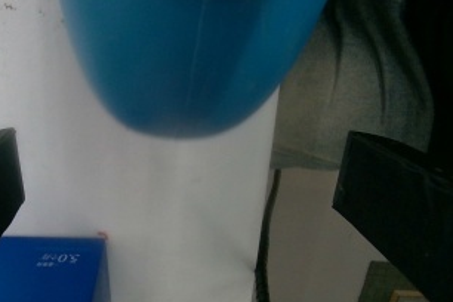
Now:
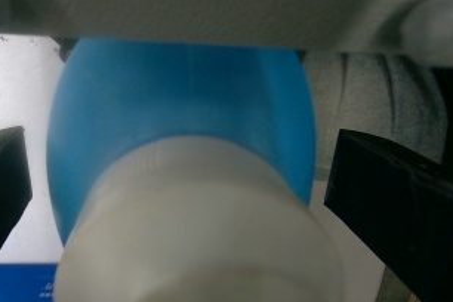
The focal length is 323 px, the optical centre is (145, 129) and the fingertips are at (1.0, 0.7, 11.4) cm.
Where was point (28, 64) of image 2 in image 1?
[35, 34]
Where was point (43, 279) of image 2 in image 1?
[40, 250]
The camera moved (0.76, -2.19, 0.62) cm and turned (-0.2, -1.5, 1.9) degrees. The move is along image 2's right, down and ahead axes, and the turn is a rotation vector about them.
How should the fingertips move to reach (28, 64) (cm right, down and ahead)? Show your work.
Match in image 1: (35, 34)
Lens distortion: small
Corrected for the turn = (35, 34) rotated by (0.2, 1.5, -1.9) degrees = (41, 37)
Shift in y = 37 - 64 = -27 px
Pixels from centre = 37 - 129 = -92 px
Depth = (focal length * move down - pixels from centre * move ahead) / shift = (323 * (-2.19) - (-92) * 0.62) / (-27) = (-707.37 - (-57.04)) / (-27) = -650.33 / (-27) = 24.1 cm
Right of the camera = (x - centre x) * depth / focal length = (28 - 145) * 24.1 / 323 = -8.7 cm
Down from the camera = (y - centre y) * depth / focal length = (64 - 129) * 24.1 / 323 = -4.8 cm
From the fingertips = (right, down, depth) - fingertips = (-8.7, -4.8, 24.1) - (1.0, 0.7, 11.4) = (-9.7, -5.5, 12.7) cm
Would closing now pinch that exact spot? no
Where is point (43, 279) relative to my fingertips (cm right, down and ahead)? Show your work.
Match in image 1: (40, 250)
Lens distortion: small
Corrected for the turn = (40, 250) rotated by (0.2, 1.5, -1.9) degrees = (53, 251)
Shift in y = 251 - 279 = -28 px
Pixels from centre = 251 - 129 = 122 px
Depth = (focal length * move down - pixels from centre * move ahead) / shift = (323 * (-2.19) - 122 * 0.62) / (-28) = (-707.37 - 75.64) / (-28) = -783.01 / (-28) = 28.0 cm
Right of the camera = (x - centre x) * depth / focal length = (43 - 145) * 28.0 / 323 = -8.8 cm
Down from the camera = (y - centre y) * depth / focal length = (279 - 129) * 28.0 / 323 = 13.0 cm
From the fingertips = (right, down, depth) - fingertips = (-8.8, 13.0, 28.0) - (1.0, 0.7, 11.4) = (-9.8, 12.3, 16.6) cm
Would closing now pinch that exact spot? no
